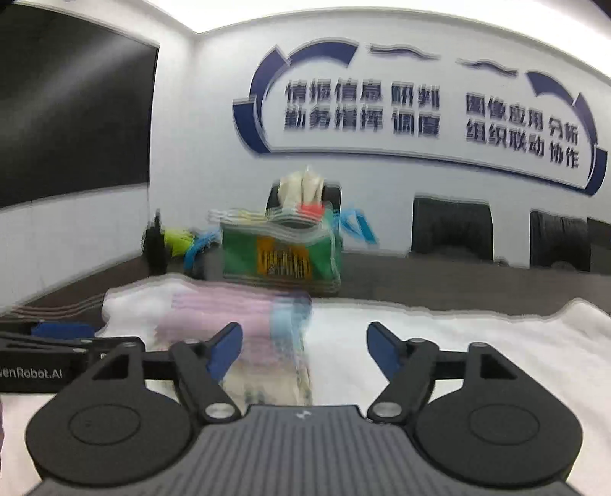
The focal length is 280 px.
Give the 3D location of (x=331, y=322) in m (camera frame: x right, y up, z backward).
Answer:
(0.046, -0.105, -0.464)

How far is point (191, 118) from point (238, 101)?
1.808 ft

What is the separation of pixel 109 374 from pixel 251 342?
0.657 ft

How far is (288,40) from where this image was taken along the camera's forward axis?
84.42 inches

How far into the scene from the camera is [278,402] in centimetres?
25.9

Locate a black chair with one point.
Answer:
(453, 225)

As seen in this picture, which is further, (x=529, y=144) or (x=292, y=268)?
(x=529, y=144)

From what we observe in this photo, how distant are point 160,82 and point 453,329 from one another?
2.931 metres

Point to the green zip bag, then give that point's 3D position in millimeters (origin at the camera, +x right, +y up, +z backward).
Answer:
(281,256), at (-49, 7, -608)

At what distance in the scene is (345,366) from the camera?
0.359 meters

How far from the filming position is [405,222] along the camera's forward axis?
2.357 m

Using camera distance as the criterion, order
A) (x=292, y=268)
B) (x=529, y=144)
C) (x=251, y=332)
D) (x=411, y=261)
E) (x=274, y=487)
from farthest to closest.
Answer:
(x=529, y=144) → (x=411, y=261) → (x=292, y=268) → (x=251, y=332) → (x=274, y=487)

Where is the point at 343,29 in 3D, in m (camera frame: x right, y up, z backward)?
(0.371, 2.147, -2.002)

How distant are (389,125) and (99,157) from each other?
7.782ft

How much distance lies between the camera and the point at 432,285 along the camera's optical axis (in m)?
0.655

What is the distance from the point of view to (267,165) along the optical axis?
2519mm

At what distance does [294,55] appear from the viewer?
2.181 m

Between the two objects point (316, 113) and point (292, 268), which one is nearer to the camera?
point (292, 268)

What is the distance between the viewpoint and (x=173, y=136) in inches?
95.54

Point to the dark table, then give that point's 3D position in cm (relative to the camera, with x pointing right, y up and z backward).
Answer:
(458,282), at (40.4, -6.1, -66.8)
